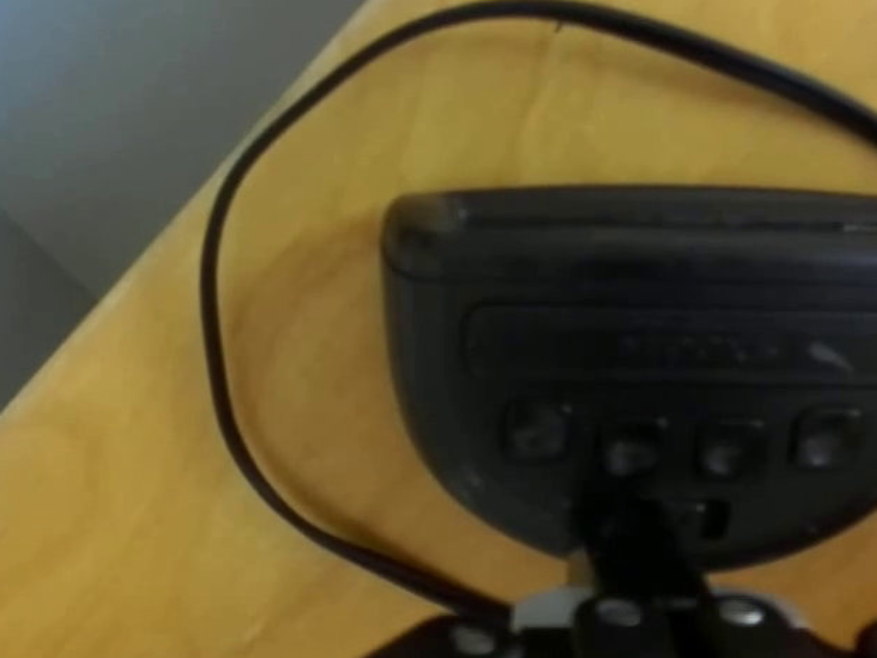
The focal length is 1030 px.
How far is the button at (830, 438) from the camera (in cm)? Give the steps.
Real span ≈ 1.1 cm
Endpoints: (793, 438), (862, 438)
Span in pixels = 862 - 793 = 69 px
Depth = focal length · real span / span in pixels = 1030 · 1.1 / 69 = 16.4 cm
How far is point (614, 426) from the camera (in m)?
0.167
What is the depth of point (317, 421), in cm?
20.9
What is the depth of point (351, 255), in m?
0.200
